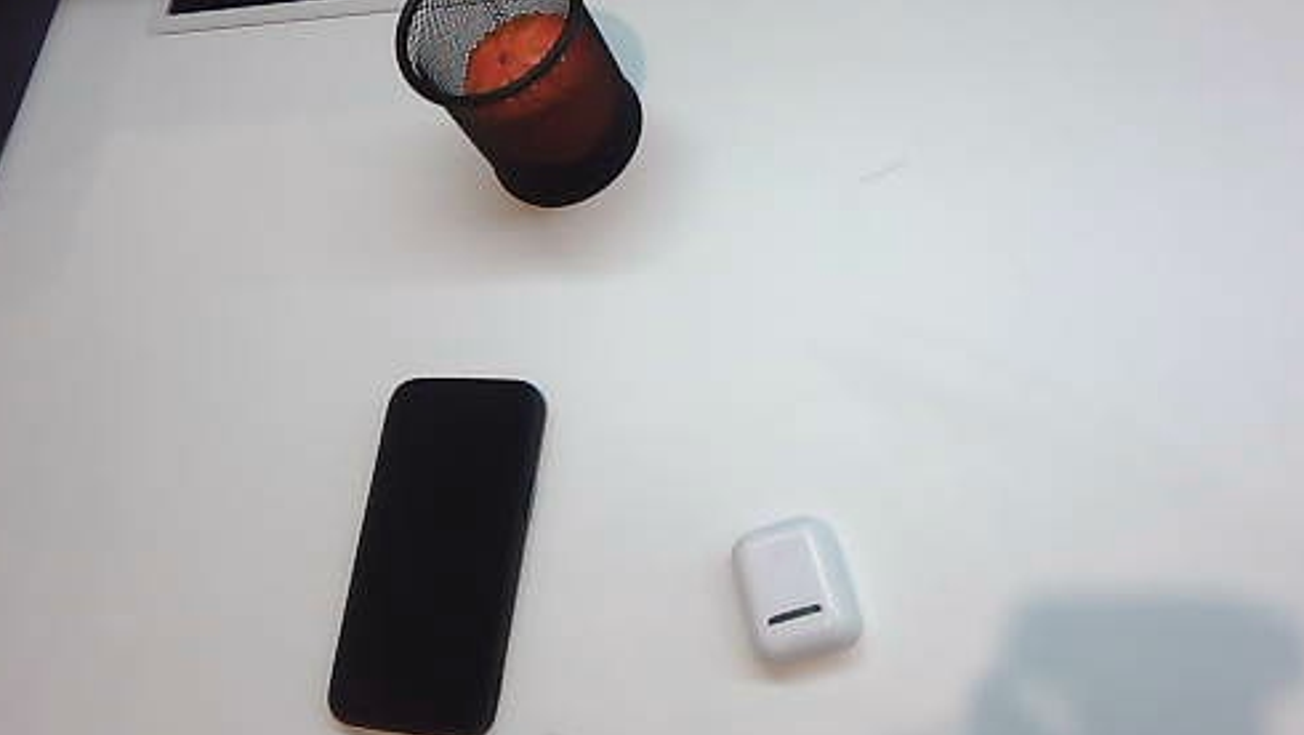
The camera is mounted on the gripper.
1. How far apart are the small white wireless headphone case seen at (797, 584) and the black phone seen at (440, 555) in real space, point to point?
16.8 centimetres.
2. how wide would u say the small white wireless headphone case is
4.3 centimetres.
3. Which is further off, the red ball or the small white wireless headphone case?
The red ball.
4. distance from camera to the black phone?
55.0 centimetres.
